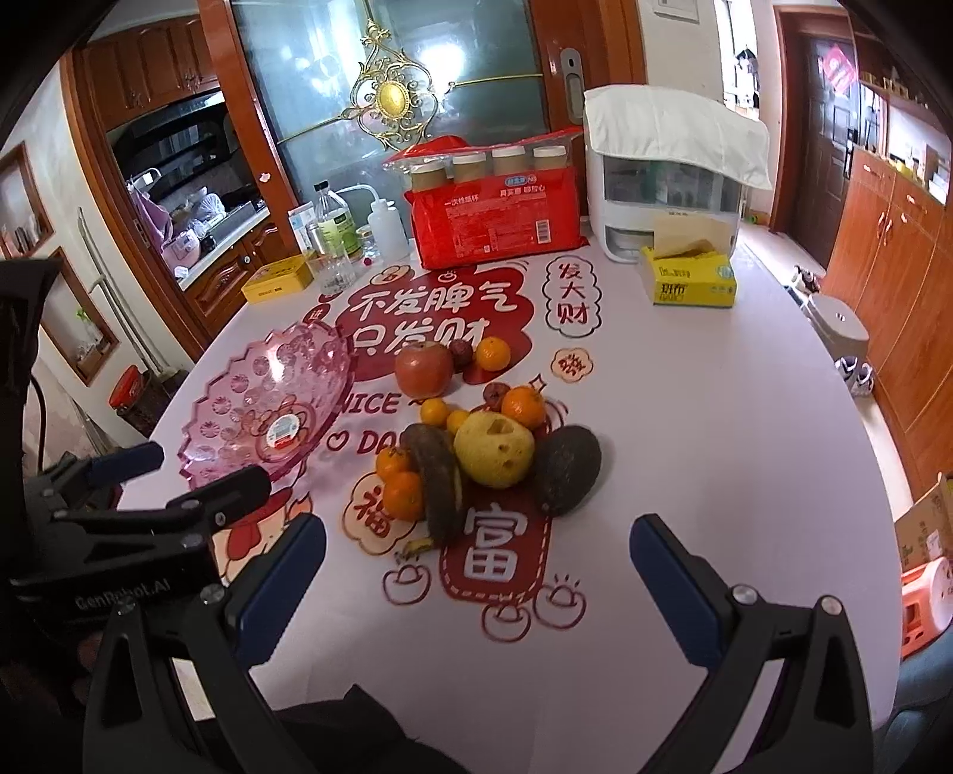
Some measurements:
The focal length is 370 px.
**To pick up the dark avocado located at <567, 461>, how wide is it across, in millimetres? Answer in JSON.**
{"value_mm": 55}

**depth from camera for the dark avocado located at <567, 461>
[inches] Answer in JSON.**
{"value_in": 11.2}

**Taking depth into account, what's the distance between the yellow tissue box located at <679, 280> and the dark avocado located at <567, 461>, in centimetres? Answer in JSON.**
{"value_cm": 32.6}

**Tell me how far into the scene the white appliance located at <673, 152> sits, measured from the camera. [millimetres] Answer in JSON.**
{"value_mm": 348}

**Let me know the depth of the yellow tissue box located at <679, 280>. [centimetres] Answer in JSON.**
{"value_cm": 41.9}

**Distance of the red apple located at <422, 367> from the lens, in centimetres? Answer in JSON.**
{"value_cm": 38.8}

